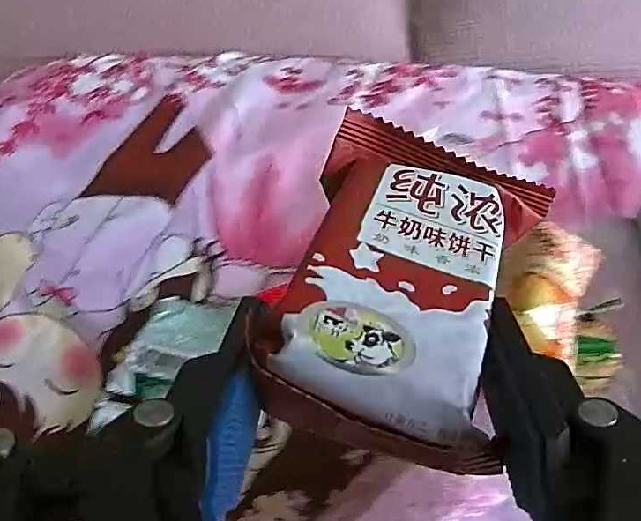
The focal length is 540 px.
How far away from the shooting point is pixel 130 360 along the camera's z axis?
0.246 metres

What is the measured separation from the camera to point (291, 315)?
0.325 ft

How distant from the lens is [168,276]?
311mm

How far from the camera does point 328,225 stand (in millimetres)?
116

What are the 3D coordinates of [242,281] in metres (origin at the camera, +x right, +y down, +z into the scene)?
(-0.045, 0.013, 0.310)

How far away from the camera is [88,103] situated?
1.377 ft

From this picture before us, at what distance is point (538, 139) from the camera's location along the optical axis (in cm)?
36.2

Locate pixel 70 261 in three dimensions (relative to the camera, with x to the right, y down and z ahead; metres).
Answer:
(-0.157, 0.005, 0.315)

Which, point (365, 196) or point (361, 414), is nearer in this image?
point (361, 414)

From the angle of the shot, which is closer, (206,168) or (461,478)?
(461,478)

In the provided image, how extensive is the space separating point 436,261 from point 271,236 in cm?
22.5

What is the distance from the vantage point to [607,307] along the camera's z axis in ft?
0.913

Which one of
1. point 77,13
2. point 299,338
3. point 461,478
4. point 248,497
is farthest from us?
point 77,13

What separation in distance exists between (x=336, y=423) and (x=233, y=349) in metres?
0.023

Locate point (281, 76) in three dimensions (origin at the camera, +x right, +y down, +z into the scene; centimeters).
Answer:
(-3.4, -15.0, 42.7)

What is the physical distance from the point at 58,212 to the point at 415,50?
372mm

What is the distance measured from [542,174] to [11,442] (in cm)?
34.4

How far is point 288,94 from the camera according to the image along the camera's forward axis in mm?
409

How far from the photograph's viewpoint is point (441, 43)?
492 mm

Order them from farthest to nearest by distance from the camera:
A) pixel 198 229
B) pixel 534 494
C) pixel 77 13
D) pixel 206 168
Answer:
pixel 77 13 → pixel 206 168 → pixel 198 229 → pixel 534 494

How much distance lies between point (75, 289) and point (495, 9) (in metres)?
0.465

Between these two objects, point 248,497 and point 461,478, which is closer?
point 461,478

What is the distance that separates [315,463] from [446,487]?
68mm
